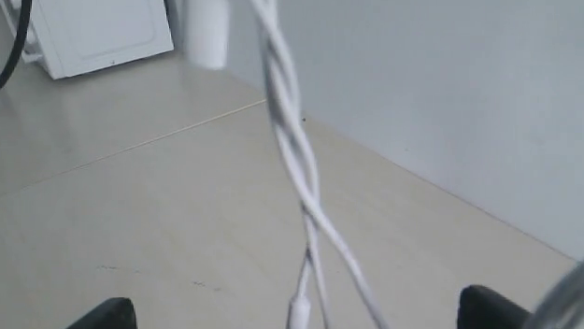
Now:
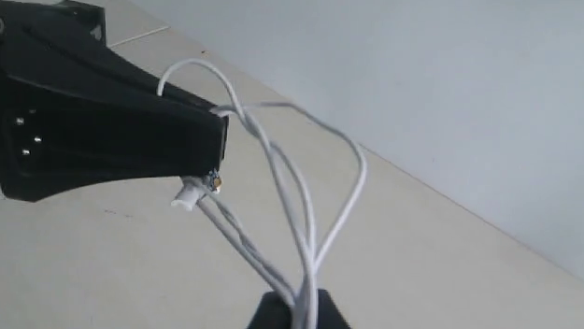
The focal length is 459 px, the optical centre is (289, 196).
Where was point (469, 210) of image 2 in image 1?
out of view
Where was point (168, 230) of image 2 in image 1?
[260, 309]
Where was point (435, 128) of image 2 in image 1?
out of view
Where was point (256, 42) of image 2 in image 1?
[367, 105]
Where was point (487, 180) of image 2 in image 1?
out of view
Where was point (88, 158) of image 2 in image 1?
moved
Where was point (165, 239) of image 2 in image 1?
[256, 320]
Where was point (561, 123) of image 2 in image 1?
out of view
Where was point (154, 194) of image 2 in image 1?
[248, 267]
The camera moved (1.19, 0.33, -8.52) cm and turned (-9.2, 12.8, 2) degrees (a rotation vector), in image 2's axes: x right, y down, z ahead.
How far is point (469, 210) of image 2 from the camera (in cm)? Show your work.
Match in image 1: out of view, so can't triangulate
Estimated depth ≈ 63.1 cm
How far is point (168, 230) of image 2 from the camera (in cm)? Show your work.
Match in image 1: (260, 309)
Lens distortion: small
With the camera's turn undone = (260, 309) rotated by (9.2, -12.8, -2) degrees = (159, 239)
Shift in x = 159 − 168 = -9 px, too small to triangulate
Estimated depth ≈ 58.8 cm
